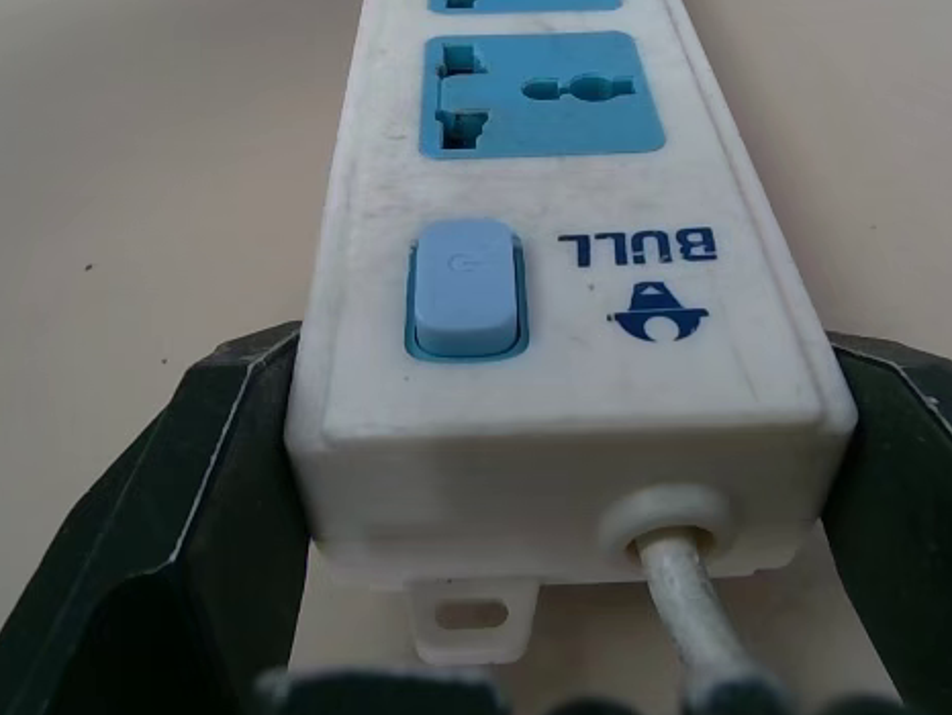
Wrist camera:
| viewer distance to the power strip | 0.080 m |
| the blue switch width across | 0.011 m |
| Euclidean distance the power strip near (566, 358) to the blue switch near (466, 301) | 0.012 m |
